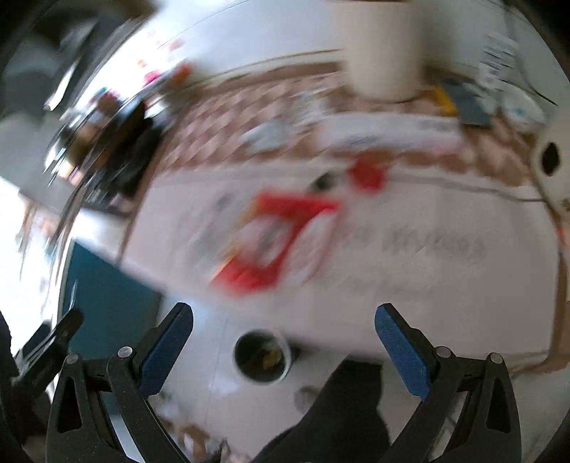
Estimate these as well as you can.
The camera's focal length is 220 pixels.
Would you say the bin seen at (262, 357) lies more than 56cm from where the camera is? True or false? True.
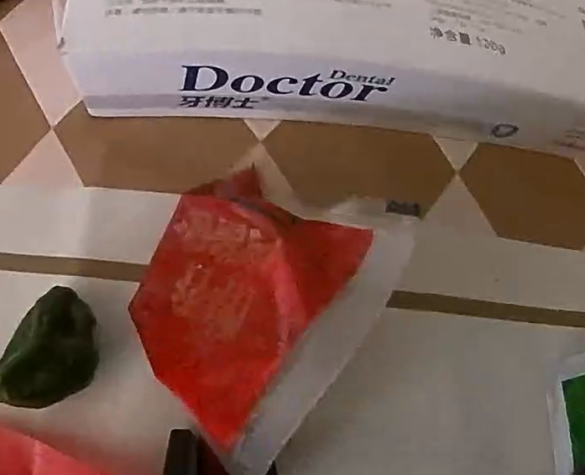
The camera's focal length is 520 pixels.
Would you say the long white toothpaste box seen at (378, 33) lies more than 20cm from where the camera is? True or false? False.
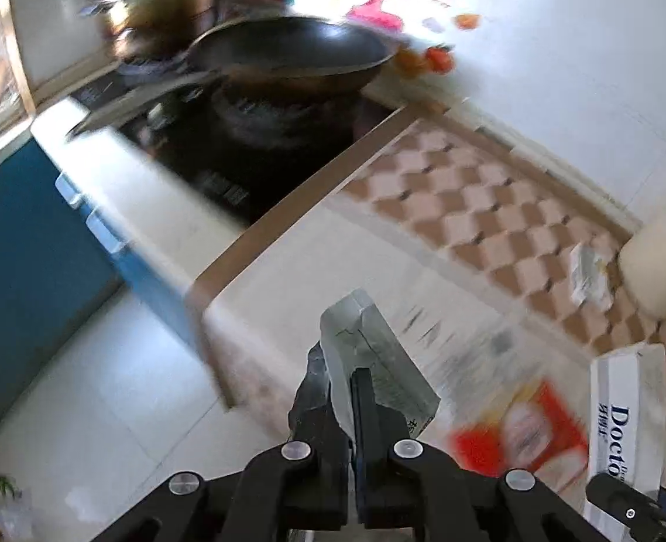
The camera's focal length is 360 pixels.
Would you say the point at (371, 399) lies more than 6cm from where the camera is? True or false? True.
